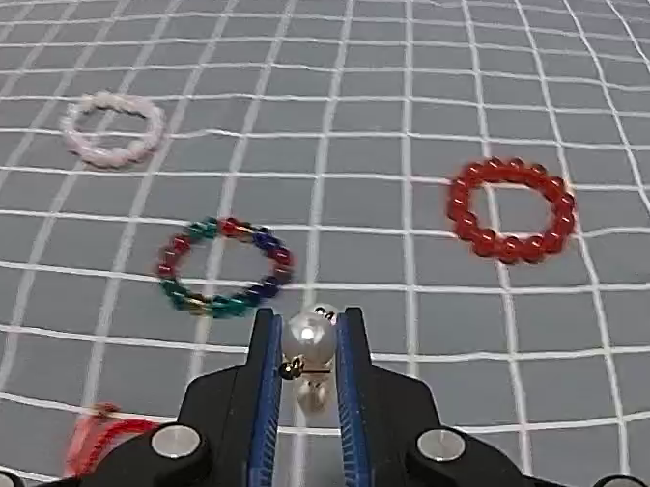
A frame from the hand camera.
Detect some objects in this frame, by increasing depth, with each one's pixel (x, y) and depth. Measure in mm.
- red string bracelet: [96, 433]; 234 mm
- multicolored bead bracelet: [254, 295]; 280 mm
- red bead bracelet: [485, 242]; 300 mm
- white bead bracelet: [84, 147]; 350 mm

